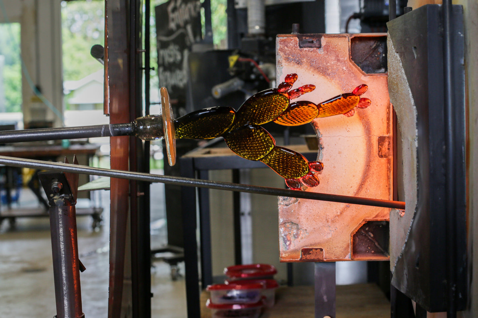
Please tell me the depth of the surface at (187, 219) as seen from the camera. Report lengths in feet. Answer: In camera coordinates, the surface at (187, 219) has a depth of 6.7 ft.
Does the camera see the wooden shelf from a shorter distance than the prickly pear glass sculpture at (265, 112)? Answer yes or no. Answer: no
Which is the more distant of the plastic container with red lid at (235, 310) and the black metal frame at (435, 157)? Answer: Between the plastic container with red lid at (235, 310) and the black metal frame at (435, 157), the greater distance from the camera belongs to the plastic container with red lid.
